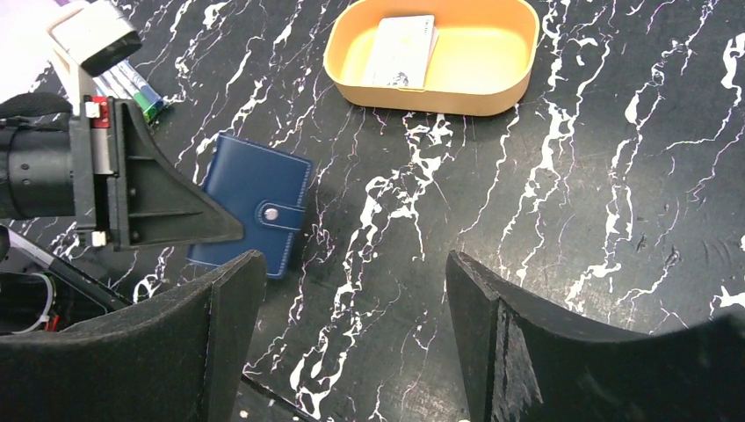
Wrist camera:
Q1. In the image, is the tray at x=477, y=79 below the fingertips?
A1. No.

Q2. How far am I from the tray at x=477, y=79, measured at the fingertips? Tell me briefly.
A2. The straight-line distance between the gripper tips and the tray at x=477, y=79 is 27 centimetres.

